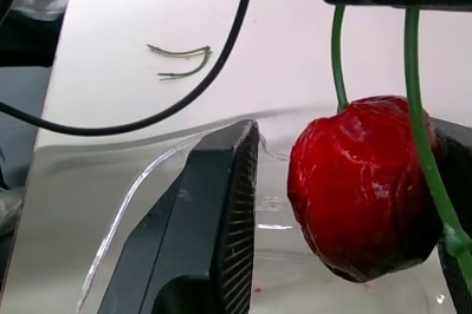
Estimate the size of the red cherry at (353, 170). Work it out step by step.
True size ≈ 2.6 cm
Opposite edges: (337, 113), (382, 273)
Size in pixels = sqrt((382 - 337)^2 + (273 - 113)^2) = 166 px
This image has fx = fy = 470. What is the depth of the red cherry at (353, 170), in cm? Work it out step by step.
Distance = focal length * true size / size in pixels = 470 * 2.6 / 166 = 7.4 cm
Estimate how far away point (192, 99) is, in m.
0.318
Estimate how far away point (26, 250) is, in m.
0.258
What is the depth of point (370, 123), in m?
0.074
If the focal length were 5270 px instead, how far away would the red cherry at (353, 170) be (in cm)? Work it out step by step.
Distance = focal length * true size / size in pixels = 5270 * 2.6 / 166 = 82.5 cm
